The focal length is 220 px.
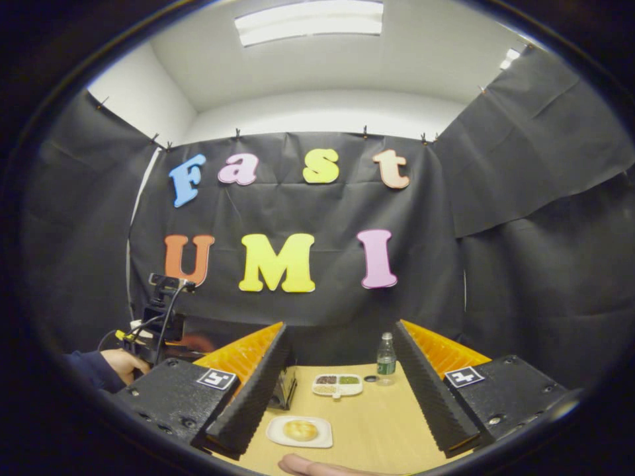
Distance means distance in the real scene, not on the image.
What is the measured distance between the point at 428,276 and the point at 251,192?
1030mm

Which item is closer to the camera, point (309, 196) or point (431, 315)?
point (431, 315)

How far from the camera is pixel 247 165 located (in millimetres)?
1116

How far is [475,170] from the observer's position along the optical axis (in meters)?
0.801

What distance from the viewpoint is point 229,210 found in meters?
1.044

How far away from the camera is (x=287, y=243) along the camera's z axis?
100.8 cm

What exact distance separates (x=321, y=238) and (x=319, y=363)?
2.186ft

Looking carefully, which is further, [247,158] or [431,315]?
[247,158]

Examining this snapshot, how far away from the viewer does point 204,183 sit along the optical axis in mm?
1079

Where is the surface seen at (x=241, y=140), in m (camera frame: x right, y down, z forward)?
(-0.504, -0.704, 1.180)

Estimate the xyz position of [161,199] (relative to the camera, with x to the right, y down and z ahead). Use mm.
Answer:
(-960, -263, 1025)

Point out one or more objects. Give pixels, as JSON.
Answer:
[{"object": "plated food", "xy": [300, 430]}]

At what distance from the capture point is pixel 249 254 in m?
0.978

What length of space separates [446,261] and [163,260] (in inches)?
58.86

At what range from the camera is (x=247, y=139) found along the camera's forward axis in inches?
46.54

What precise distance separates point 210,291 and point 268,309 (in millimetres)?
306

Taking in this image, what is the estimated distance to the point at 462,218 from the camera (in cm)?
93.0
